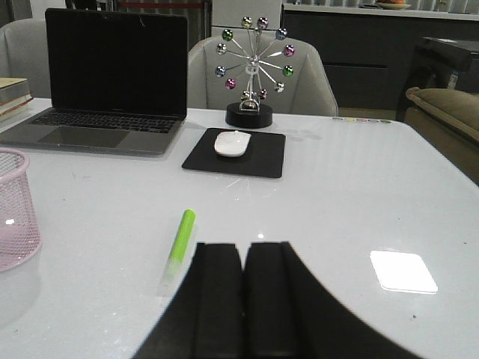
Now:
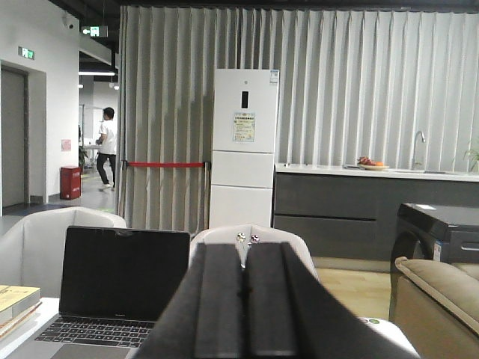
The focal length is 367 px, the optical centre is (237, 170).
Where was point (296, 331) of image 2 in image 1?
on the gripper
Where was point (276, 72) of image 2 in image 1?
out of view
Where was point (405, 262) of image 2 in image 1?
[416, 92]
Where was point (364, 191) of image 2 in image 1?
[378, 33]
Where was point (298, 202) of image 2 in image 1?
hidden
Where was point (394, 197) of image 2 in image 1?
[410, 39]
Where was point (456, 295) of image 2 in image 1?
[468, 115]
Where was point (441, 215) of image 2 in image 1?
[462, 45]
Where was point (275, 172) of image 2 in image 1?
[283, 11]
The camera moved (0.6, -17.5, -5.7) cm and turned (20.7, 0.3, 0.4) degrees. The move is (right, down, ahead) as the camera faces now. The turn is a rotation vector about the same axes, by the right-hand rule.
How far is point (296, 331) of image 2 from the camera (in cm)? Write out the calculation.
Match in image 1: it moves with the camera, so can't triangulate
Depth by eye ≈ 8.2 cm
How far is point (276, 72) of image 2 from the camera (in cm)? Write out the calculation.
Match in image 1: out of view, so can't triangulate
Depth by eye ≈ 335.7 cm
